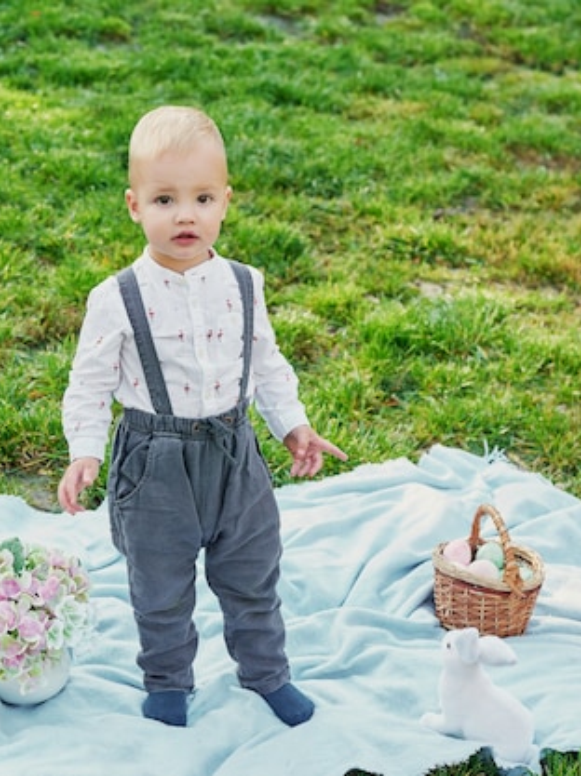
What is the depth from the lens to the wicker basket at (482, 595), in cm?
335.9
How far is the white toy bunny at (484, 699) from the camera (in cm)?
289.6
